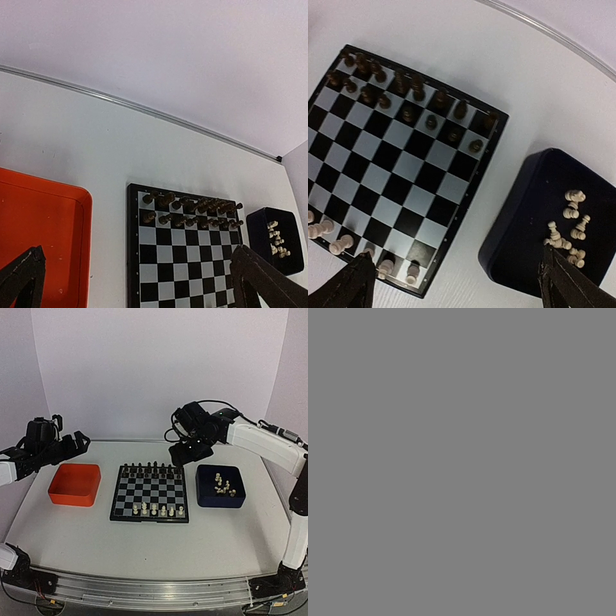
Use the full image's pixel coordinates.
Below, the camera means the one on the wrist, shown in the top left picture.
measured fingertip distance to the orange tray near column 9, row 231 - 261 millimeters
